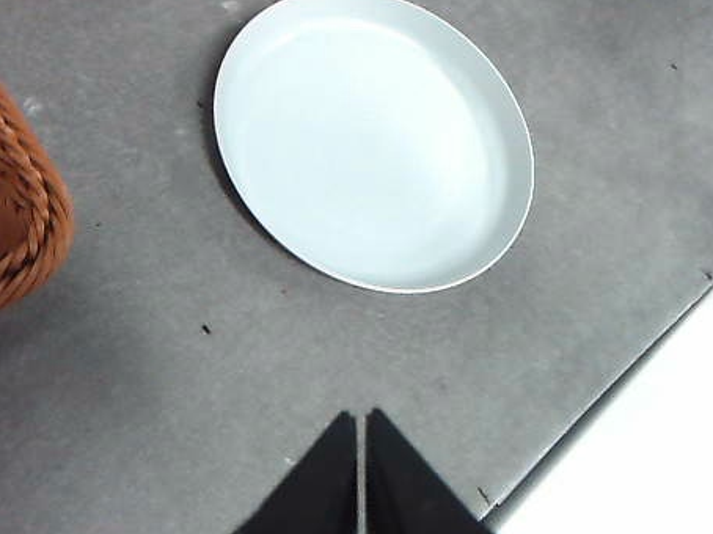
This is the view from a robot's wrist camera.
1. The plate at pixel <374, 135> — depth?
0.407 m.
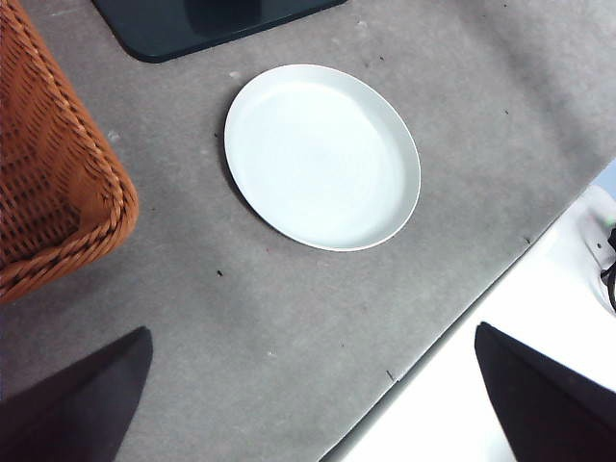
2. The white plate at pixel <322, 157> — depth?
0.406 m.
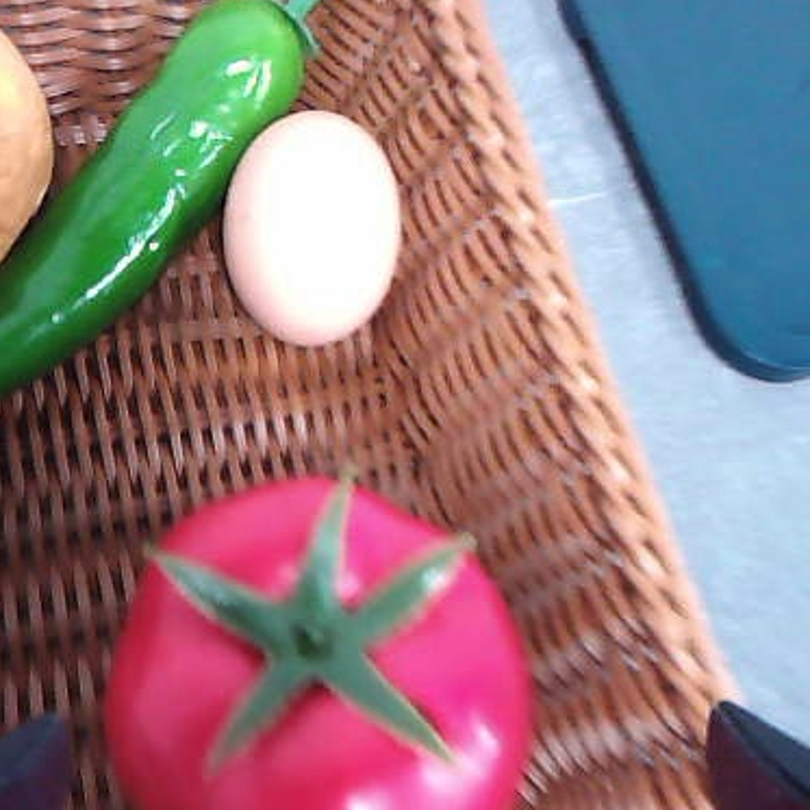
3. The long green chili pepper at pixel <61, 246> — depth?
0.234 m.
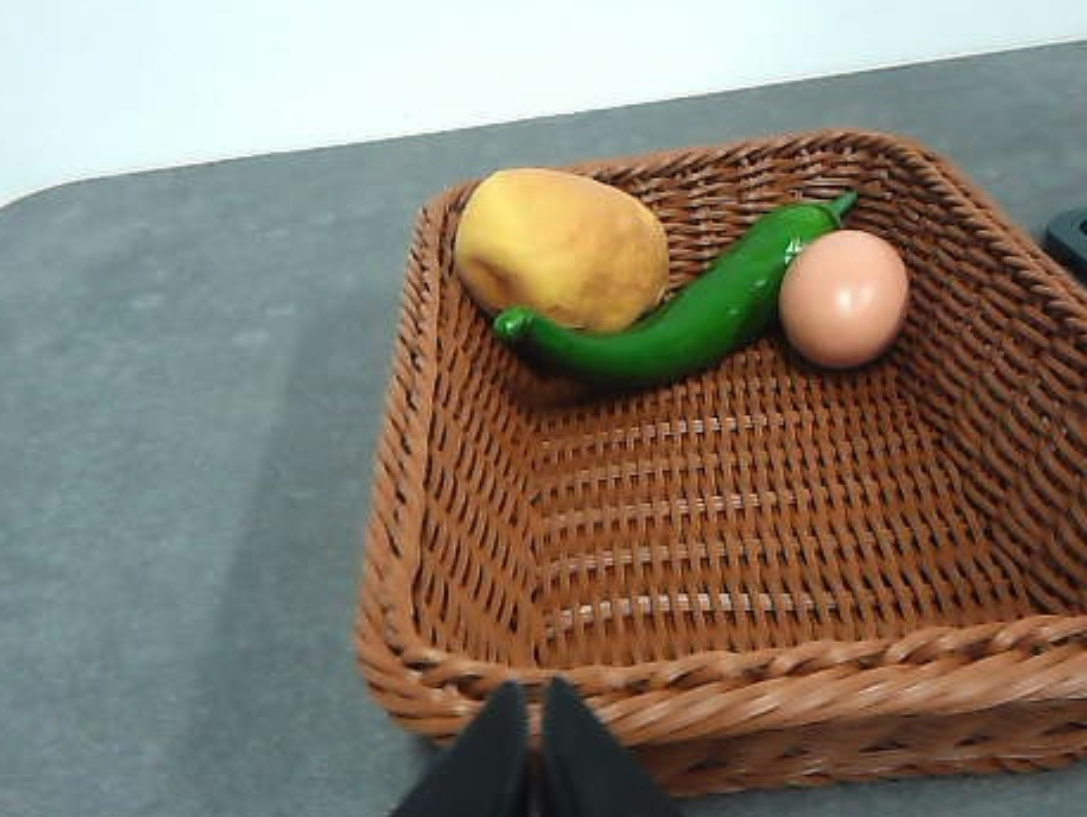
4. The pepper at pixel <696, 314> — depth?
0.377 m.
